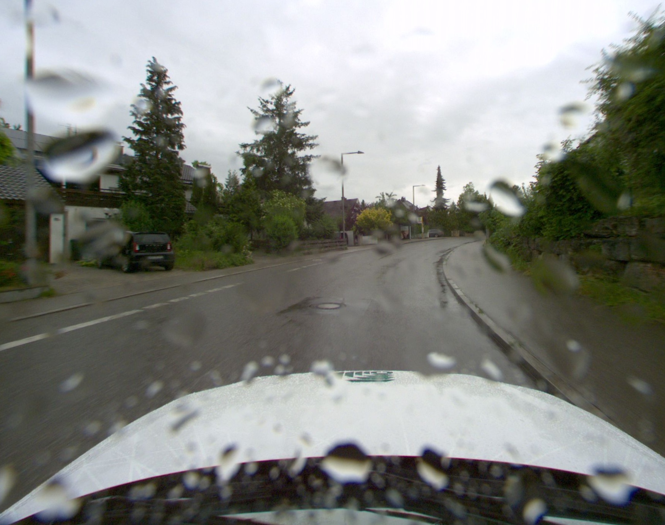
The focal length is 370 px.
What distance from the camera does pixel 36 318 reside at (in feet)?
22.6

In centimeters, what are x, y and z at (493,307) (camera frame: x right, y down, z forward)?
(296, 80, 670)

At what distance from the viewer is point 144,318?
6800mm

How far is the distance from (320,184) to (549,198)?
24462 mm

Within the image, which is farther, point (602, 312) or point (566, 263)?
point (566, 263)

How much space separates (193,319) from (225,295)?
7.62 feet

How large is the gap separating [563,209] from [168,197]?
18662 mm

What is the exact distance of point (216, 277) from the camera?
12508 millimetres

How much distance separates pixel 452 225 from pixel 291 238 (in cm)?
5524

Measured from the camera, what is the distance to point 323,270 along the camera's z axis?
47.3 feet

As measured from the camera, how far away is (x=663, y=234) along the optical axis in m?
5.81

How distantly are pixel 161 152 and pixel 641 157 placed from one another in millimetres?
21396

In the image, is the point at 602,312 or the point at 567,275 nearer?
the point at 602,312

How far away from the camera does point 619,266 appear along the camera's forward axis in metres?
6.97

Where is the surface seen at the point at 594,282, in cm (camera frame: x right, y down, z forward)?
(503, 37, 683)

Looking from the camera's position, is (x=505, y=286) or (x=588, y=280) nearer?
(x=588, y=280)

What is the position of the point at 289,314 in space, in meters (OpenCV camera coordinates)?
(-0.76, 0.91, 6.90)

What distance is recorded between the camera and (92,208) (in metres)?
20.3

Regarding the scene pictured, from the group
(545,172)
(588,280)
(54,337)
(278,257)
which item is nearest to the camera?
(54,337)

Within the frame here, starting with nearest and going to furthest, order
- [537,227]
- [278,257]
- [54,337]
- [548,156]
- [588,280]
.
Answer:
[54,337] < [588,280] < [548,156] < [537,227] < [278,257]

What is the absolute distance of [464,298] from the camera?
787cm

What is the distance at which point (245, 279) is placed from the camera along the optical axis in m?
11.9

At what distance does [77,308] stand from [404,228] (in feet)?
152
